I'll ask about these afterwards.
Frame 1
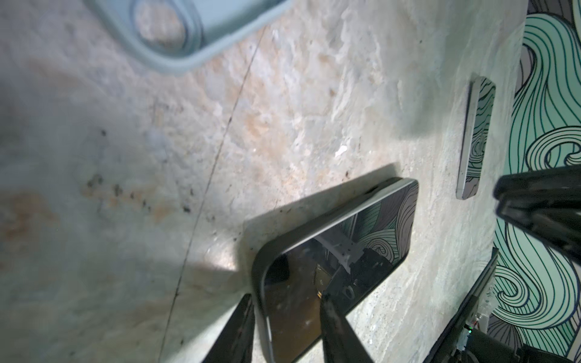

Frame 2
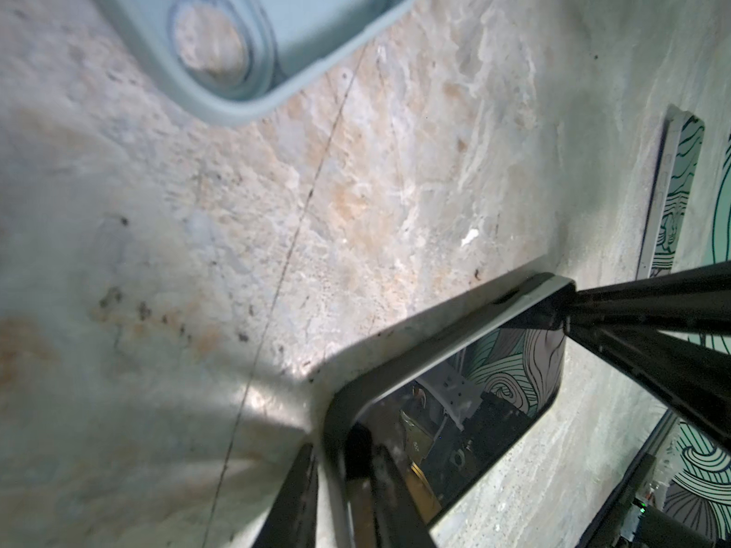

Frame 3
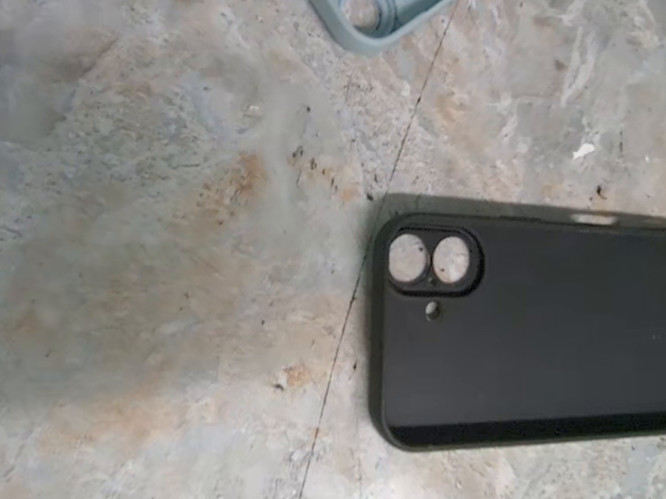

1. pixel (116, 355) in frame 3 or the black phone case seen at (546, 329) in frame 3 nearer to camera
pixel (116, 355) in frame 3
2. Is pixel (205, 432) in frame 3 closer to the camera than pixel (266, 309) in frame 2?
no
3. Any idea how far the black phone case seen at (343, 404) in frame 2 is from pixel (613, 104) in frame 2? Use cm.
22.5cm
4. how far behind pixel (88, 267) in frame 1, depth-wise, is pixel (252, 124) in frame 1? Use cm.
2.7cm
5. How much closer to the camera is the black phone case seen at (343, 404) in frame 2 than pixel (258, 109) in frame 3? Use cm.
10.5cm
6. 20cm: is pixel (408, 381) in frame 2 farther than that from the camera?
no
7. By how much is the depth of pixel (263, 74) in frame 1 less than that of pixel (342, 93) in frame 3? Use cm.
11.7cm
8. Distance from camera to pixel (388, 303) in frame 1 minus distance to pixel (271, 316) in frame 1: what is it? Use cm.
9.9cm
